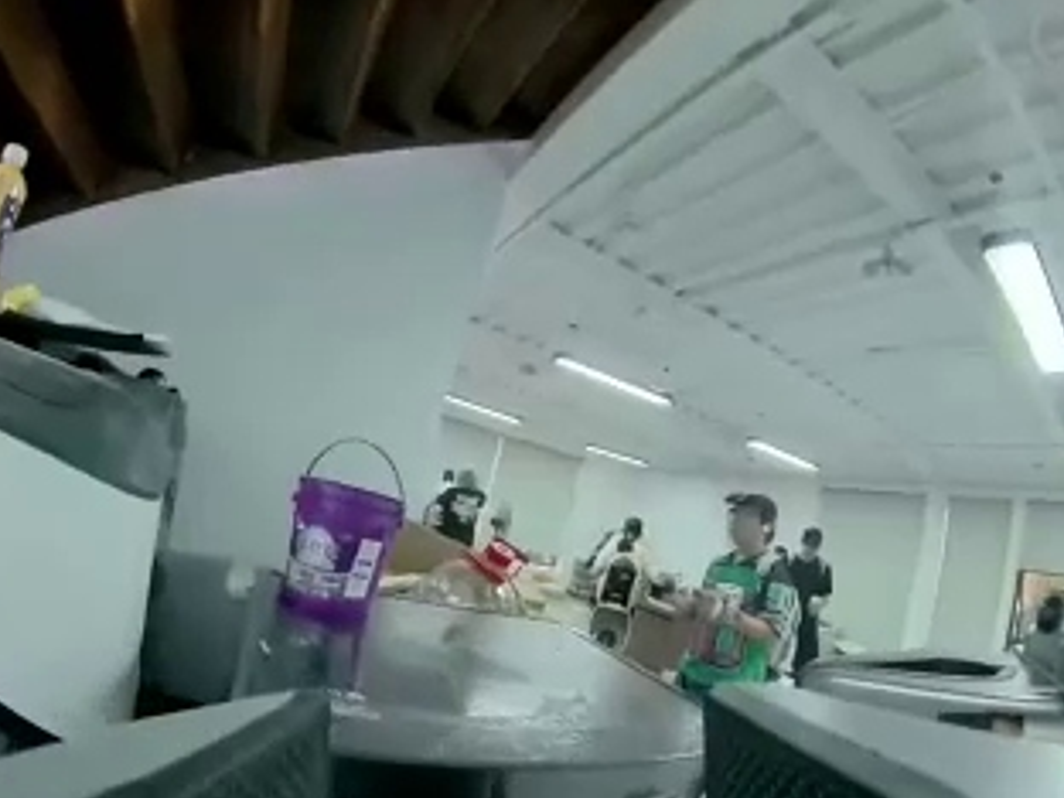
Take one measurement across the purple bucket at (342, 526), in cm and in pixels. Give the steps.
Real size ≈ 13.6 cm
Edge pixels: (294, 513), (386, 548)
Apparent size = sqrt((386 - 294)^2 + (548 - 513)^2) = 98 px
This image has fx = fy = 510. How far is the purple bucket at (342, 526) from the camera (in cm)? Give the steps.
Distance from the camera = focal length * real size / apparent size = 510 * 13.6 / 98 = 70.8 cm
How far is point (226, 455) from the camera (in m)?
1.53
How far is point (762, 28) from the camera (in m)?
1.05
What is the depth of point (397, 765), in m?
0.35
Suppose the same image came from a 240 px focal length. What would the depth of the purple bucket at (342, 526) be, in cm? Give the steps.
Distance from the camera = focal length * real size / apparent size = 240 * 13.6 / 98 = 33.3 cm
